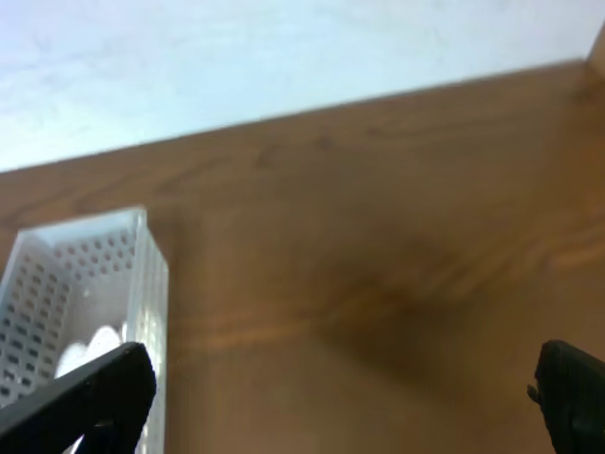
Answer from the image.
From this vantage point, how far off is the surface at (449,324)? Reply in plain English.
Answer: From the viewpoint of this photo, the surface at (449,324) is 15.1 inches away.
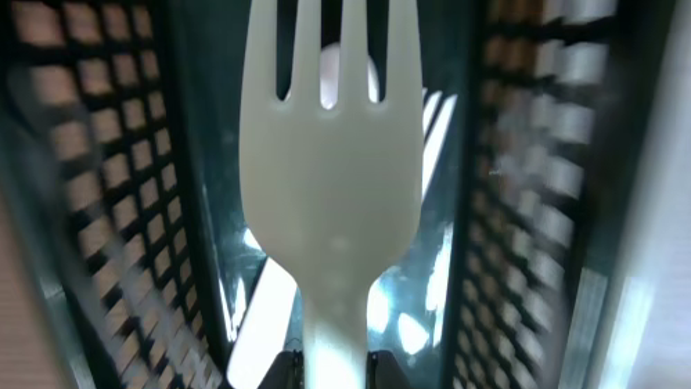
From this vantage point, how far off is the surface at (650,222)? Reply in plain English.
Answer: From the viewpoint of this photo, the surface at (650,222) is 7.3 inches away.
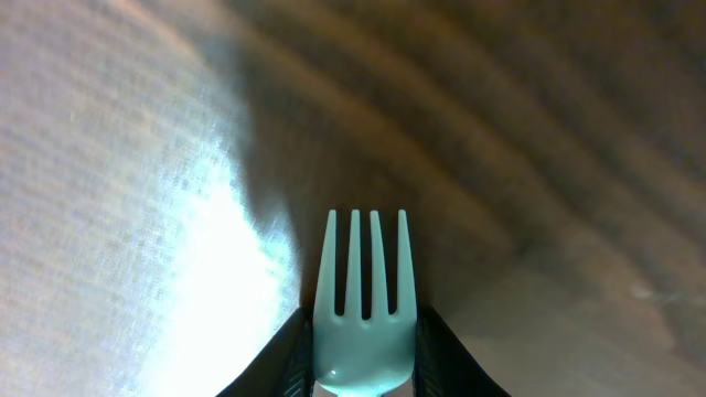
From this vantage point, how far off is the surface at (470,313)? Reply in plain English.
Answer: From the viewpoint of this photo, the surface at (470,313) is 3.7 inches away.
